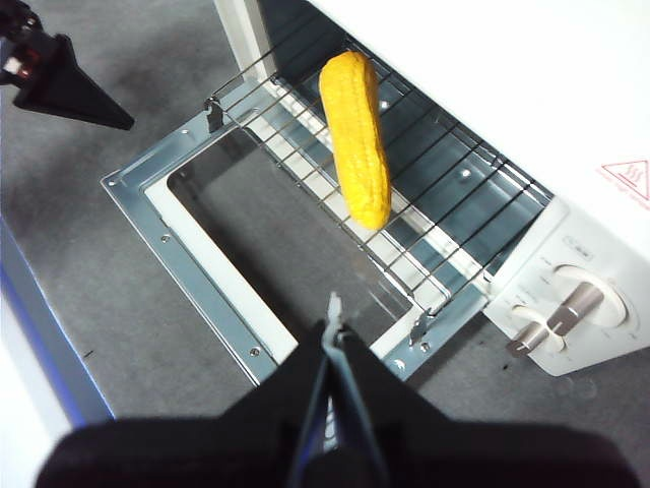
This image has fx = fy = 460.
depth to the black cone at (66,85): 33.2 centimetres
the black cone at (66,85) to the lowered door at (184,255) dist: 14.7 centimetres
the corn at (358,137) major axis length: 12.7 centimetres
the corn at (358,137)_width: 3.5 centimetres
